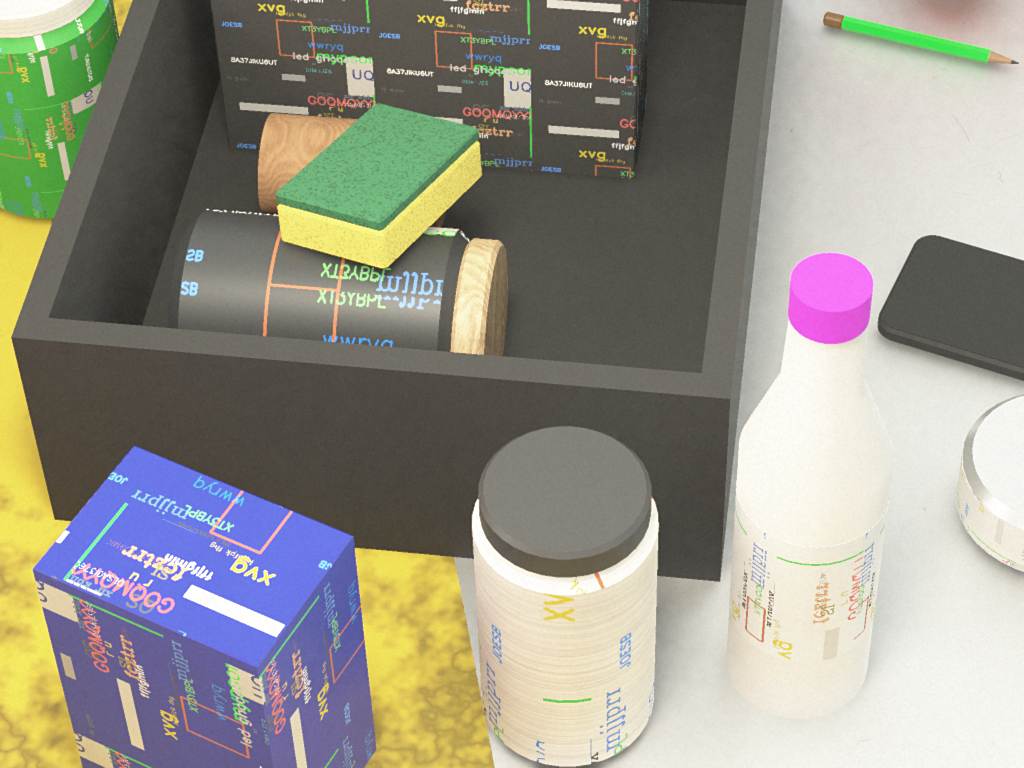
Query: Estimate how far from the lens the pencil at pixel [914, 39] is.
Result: 139.5 cm
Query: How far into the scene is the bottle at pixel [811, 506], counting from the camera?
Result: 101.2 cm
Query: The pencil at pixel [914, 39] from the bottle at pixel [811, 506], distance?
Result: 45.6 cm
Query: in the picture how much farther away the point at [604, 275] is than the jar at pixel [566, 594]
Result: 27.9 cm
